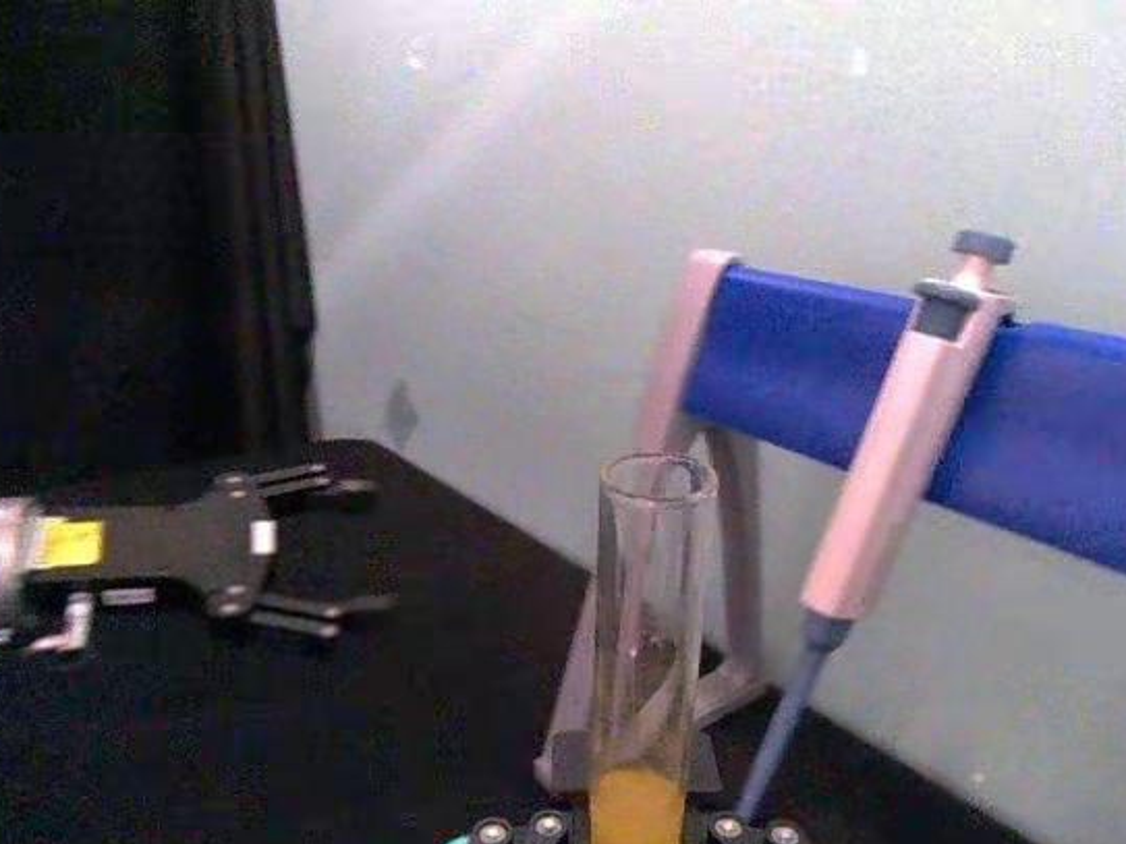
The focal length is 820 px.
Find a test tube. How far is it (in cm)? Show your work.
Position in the image: (648, 820)
Edges: (593, 683), (694, 692)
Apparent span = sqrt((694 - 593)**2 + (692 - 683)**2) = 101 px
Physical span ~ 1.6 cm
Depth = focal length * physical span / apparent span = 820 * 1.6 / 101 = 13.0 cm
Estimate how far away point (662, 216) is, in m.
0.52
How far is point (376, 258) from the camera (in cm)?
81.4
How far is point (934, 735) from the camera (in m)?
0.45
